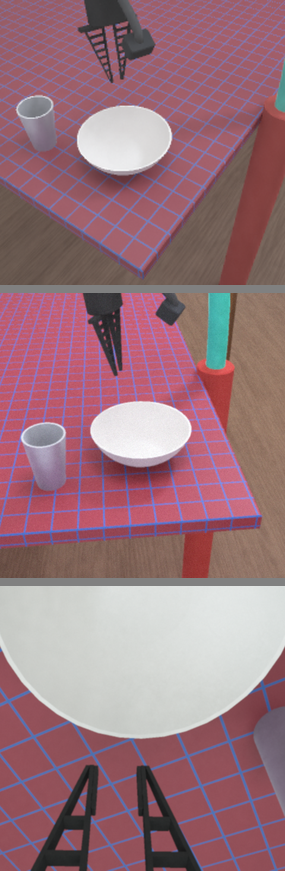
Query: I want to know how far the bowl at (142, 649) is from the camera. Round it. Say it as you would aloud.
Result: Ten inches
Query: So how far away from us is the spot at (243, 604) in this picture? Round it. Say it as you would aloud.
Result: Nine inches
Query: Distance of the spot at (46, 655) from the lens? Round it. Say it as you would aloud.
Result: Nine inches
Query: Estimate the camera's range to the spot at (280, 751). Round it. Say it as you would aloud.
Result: Ten inches
